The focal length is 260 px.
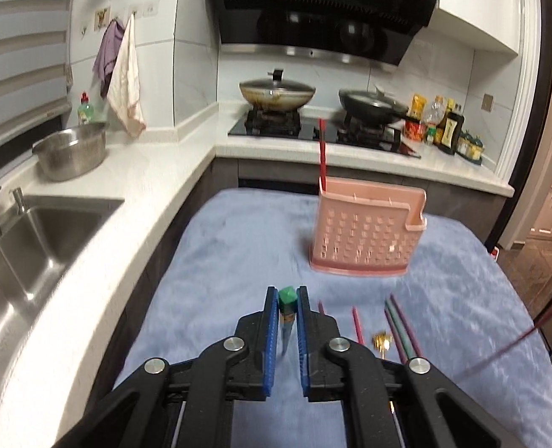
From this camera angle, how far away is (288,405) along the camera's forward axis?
0.794 ft

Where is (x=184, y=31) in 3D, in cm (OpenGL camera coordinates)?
(-31.4, 64.1, -65.4)

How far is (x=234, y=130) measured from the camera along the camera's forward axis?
927mm

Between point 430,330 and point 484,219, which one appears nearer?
point 430,330

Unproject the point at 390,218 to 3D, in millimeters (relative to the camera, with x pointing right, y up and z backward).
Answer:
(170, 8, -364)

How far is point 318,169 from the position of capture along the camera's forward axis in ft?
2.797

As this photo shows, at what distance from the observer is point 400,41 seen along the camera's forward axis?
88.4 cm

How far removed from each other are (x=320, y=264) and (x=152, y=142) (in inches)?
27.94

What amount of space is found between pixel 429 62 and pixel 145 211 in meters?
1.515

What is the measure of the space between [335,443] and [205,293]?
0.280 m

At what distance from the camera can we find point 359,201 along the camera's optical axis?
0.352 m

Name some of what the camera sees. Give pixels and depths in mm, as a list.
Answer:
- rack (367, 231): 381 mm
- blue cloth (223, 256): 449 mm
- gold utensil (382, 343): 302 mm

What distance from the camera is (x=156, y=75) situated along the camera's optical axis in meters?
0.672

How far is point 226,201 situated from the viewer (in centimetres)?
61.9

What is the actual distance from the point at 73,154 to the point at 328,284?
2.325ft

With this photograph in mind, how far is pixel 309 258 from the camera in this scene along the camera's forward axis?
1.507ft

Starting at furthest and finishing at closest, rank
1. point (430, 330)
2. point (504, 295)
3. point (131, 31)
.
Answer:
point (131, 31) → point (504, 295) → point (430, 330)

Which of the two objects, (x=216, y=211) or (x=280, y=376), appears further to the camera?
(x=216, y=211)
